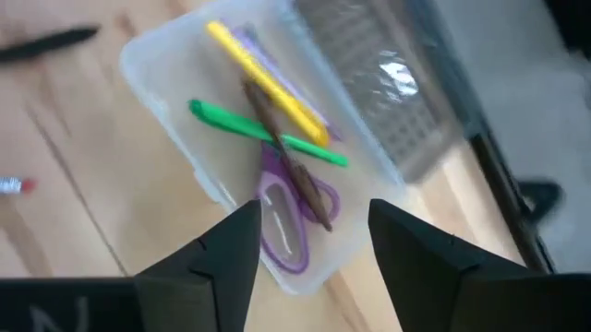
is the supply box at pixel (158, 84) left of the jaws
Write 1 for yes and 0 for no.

1

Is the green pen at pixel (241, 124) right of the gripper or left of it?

Left

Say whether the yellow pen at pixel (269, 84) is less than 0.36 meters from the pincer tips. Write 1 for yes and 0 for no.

1

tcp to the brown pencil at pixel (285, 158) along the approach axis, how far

14.0 centimeters

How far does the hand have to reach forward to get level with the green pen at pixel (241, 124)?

14.2 centimeters

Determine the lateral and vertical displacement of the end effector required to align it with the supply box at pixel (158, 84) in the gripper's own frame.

Left: 12.0 centimeters, up: 3.4 centimeters

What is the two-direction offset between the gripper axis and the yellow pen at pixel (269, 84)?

Left: 3.3 centimeters, up: 3.1 centimeters

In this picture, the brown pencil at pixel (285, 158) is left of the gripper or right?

Left

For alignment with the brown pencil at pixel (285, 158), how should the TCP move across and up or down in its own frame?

Left: 1.9 centimeters, down: 2.5 centimeters

